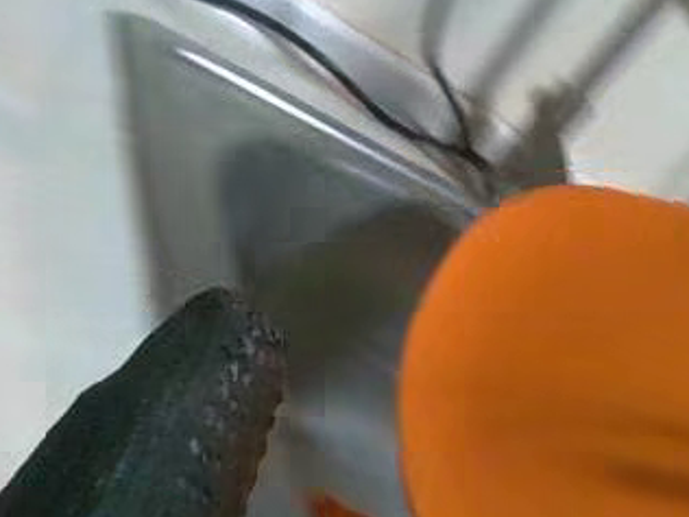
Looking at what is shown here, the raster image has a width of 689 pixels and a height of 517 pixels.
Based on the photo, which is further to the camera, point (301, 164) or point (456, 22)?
point (456, 22)

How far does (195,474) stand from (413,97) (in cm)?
50.2

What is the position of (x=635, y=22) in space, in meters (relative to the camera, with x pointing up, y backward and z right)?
(0.141, -0.509, 0.173)

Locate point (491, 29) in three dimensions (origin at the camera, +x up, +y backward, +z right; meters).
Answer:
(0.147, -0.562, 0.095)

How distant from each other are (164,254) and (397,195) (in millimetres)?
216

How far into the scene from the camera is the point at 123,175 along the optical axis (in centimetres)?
31.4

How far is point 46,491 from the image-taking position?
0.069 metres

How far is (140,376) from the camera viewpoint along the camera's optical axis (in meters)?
0.082

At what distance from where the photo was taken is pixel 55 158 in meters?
0.296

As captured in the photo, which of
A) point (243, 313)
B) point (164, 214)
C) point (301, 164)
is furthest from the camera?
point (301, 164)

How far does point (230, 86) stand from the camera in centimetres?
43.5

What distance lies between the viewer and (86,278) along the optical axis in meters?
0.255

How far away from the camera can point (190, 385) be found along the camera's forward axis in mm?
81

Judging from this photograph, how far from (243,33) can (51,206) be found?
0.257 metres

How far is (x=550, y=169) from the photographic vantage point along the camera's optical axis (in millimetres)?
517

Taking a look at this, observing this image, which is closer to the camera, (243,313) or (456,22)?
(243,313)

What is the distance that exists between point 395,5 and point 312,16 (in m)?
0.054

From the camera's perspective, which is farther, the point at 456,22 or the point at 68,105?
the point at 456,22

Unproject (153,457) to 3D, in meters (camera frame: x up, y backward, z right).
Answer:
(-0.016, -0.072, -0.015)

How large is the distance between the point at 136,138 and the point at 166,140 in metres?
0.016

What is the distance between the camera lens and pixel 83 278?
25.4 centimetres

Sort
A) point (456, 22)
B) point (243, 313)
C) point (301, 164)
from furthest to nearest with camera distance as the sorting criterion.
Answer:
point (456, 22) → point (301, 164) → point (243, 313)

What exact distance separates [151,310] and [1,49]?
0.131m
